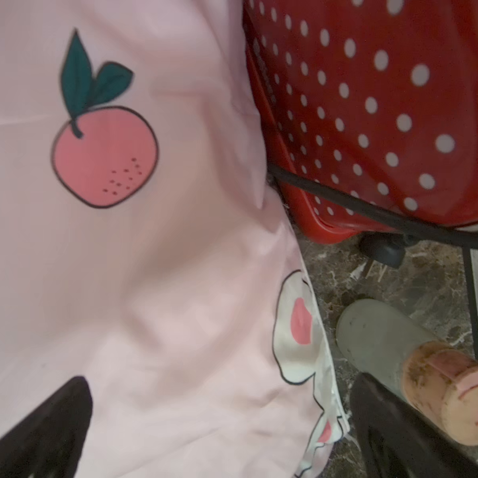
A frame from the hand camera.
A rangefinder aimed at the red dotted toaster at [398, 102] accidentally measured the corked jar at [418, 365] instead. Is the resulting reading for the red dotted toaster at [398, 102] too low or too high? too high
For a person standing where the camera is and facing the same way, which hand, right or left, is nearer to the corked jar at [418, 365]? right
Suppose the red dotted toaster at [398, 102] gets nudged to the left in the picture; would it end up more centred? yes
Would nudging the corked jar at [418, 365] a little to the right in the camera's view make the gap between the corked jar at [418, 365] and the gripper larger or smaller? larger
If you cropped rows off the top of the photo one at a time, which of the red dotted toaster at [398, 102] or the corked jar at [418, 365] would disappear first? the red dotted toaster
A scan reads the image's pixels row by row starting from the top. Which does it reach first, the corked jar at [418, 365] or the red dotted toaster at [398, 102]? the red dotted toaster
